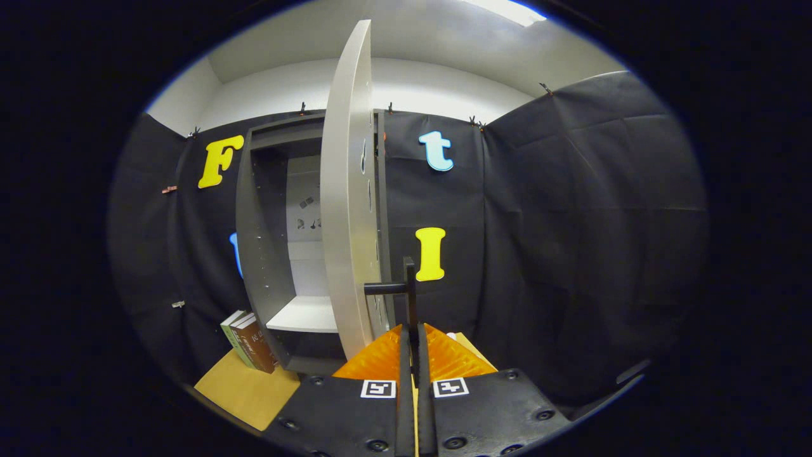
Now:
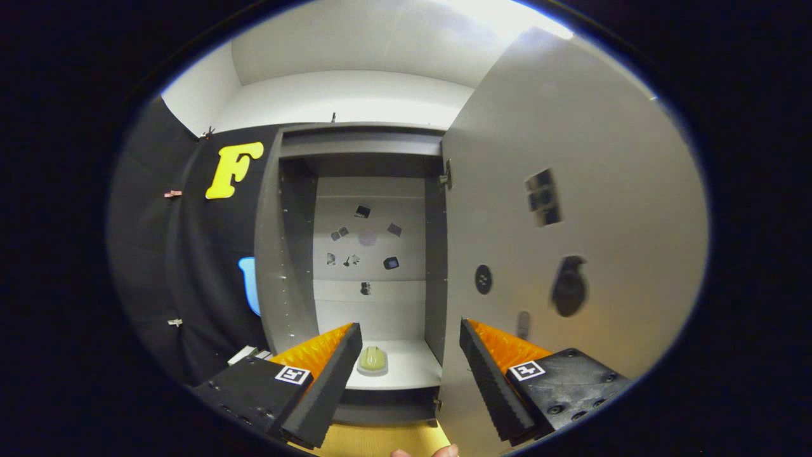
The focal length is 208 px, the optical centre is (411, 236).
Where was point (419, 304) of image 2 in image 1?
hidden
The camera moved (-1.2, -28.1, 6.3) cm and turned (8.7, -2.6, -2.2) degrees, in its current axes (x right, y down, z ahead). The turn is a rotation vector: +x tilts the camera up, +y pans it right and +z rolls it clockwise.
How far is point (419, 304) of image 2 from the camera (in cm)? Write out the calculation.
In image 1: hidden, so can't triangulate
Depth ≈ 60.0 cm
